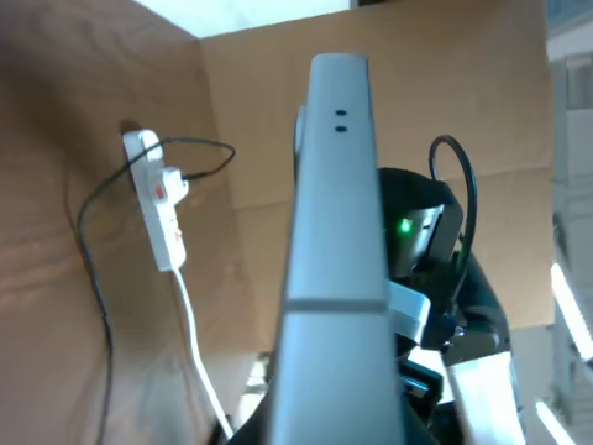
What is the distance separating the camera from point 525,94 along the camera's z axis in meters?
0.89

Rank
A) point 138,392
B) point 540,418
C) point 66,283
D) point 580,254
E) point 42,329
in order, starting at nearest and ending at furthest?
point 42,329 → point 66,283 → point 138,392 → point 580,254 → point 540,418

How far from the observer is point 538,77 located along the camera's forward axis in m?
0.88

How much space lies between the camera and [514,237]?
3.170 feet

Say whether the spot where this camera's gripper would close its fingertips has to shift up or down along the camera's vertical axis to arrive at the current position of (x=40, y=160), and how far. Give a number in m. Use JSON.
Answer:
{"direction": "up", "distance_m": 0.097}

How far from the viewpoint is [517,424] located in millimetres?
366

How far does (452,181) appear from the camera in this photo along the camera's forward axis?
949 millimetres

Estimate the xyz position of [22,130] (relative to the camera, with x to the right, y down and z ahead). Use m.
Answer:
(-0.263, -0.089, 0.409)

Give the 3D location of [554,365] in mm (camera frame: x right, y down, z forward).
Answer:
(2649, 1470, 3878)

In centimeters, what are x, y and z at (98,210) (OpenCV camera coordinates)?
(-23.9, -1.4, 50.8)

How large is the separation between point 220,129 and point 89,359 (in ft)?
2.26

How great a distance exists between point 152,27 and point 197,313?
51.9cm

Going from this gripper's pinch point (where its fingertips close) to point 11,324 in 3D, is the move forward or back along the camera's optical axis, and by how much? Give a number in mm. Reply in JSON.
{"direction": "forward", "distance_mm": 270}

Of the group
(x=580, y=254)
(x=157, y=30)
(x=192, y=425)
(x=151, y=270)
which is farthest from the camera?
(x=580, y=254)

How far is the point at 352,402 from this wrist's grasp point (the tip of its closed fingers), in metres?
0.04

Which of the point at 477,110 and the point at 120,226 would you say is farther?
the point at 477,110

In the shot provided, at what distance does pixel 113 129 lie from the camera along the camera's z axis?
0.57 metres

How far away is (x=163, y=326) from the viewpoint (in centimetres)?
62.2

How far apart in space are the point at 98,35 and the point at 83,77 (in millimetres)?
85

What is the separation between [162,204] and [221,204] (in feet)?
1.23

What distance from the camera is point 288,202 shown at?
3.443 ft

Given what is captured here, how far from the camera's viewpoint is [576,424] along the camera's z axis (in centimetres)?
362.4

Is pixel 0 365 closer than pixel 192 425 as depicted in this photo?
Yes

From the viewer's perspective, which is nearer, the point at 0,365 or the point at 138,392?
the point at 0,365

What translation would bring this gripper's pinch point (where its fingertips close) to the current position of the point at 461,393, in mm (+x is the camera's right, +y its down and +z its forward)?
(137, 116, 244)

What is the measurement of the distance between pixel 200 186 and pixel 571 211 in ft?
11.41

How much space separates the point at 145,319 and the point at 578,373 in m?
4.37
